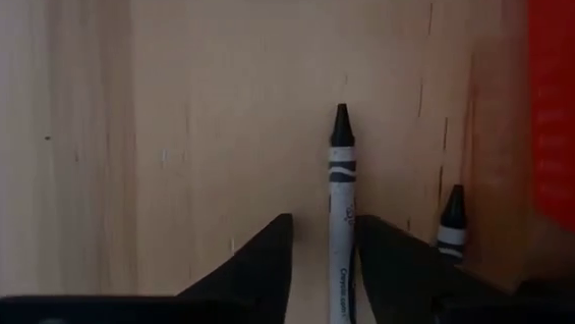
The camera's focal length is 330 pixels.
> How far from the camera would you say pixel [41, 249] is?
10.8 cm
> Any idea how far pixel [533, 54] is from pixel [41, 249]?
16.4 cm
> Please give distance of pixel [372, 41] from pixel [67, 237].
11.4 cm
> From this vantage point, how far off is pixel [446, 96]?
9.8 cm
> Range to pixel [533, 54]?
9.4 cm
